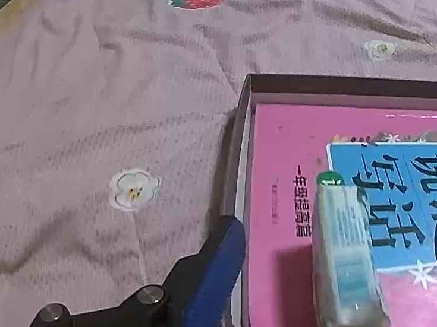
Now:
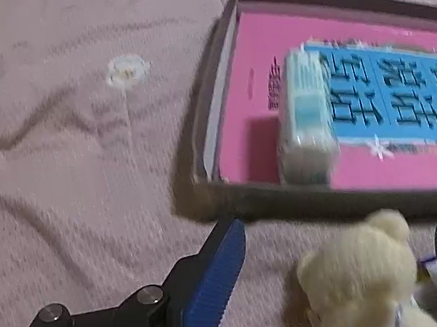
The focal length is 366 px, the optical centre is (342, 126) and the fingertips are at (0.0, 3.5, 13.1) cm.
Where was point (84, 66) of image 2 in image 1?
[83, 183]
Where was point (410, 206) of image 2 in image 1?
out of view
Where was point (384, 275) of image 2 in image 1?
out of view
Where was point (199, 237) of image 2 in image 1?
out of view
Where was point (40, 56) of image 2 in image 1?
[33, 167]
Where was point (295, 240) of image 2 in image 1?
out of view
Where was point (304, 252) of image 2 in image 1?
out of view
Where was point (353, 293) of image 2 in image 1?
out of view
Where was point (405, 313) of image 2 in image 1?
out of view
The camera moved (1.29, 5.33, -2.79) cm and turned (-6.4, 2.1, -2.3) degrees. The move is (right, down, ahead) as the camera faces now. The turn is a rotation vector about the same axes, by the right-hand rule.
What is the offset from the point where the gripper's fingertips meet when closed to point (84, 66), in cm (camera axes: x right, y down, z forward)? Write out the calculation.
Match in image 1: (83, 183)
Lens distortion: too large to triangulate
Estimated depth ≈ 21.9 cm
Right of the camera ≈ -19.2 cm
Down from the camera ≈ -4.4 cm
From the fingertips = (right, down, depth) - fingertips = (-19.2, -4.4, 21.9) - (0.0, 3.5, 13.1) = (-19.2, -7.9, 8.8) cm
If I closed now, would that point be between the fingertips? no
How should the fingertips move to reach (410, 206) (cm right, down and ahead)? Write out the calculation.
Match in image 1: out of view, so can't triangulate
Estimated depth ≈ 19.4 cm
Right of the camera ≈ 3.7 cm
Down from the camera ≈ 4.4 cm
From the fingertips = (right, down, depth) - fingertips = (3.7, 4.4, 19.4) - (0.0, 3.5, 13.1) = (3.7, 0.9, 6.3) cm
If I closed now, would that point be between the fingertips? no
